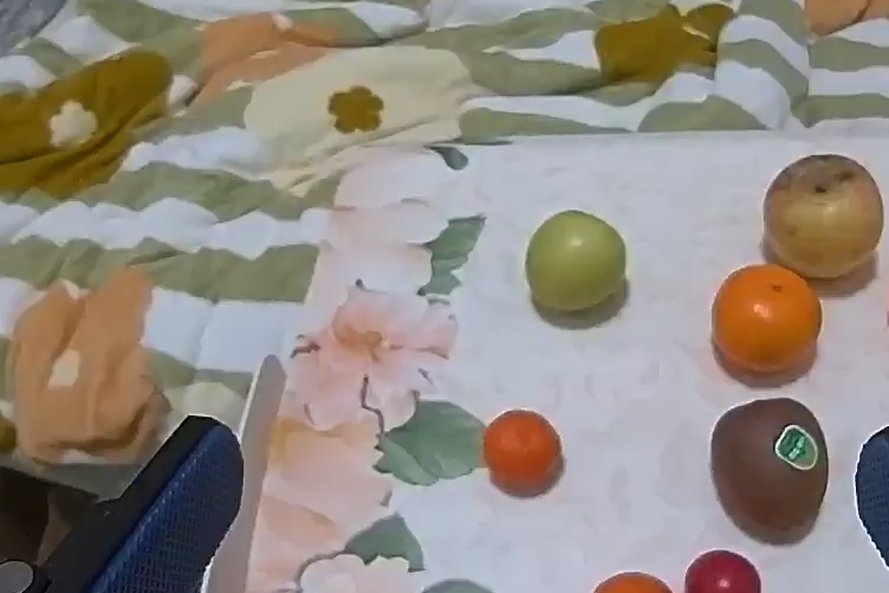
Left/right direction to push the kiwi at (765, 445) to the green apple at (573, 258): left.
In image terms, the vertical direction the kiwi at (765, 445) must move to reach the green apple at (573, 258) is up.
